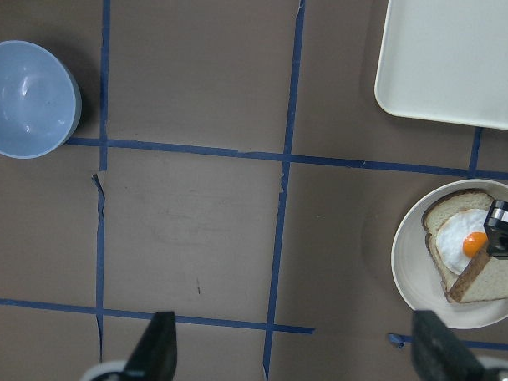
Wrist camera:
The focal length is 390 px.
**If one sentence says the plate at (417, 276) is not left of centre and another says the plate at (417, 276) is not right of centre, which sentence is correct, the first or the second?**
the first

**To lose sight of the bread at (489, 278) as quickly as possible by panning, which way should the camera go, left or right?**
left

